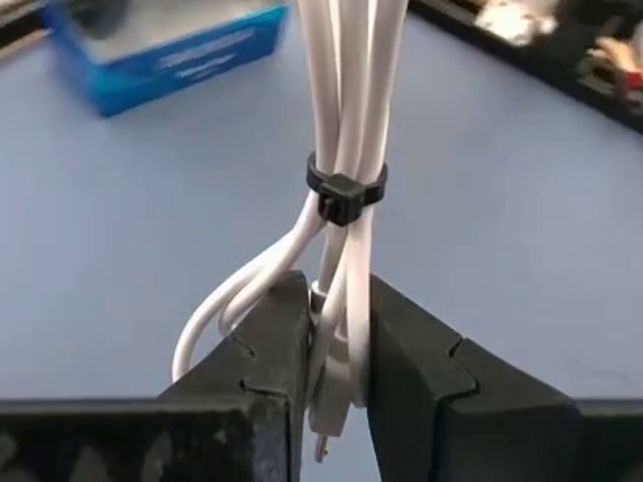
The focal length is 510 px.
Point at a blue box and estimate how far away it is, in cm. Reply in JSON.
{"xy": [167, 13], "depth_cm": 35.2}
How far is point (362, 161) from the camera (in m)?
0.09
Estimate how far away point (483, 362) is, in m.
0.07
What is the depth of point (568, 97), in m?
0.55
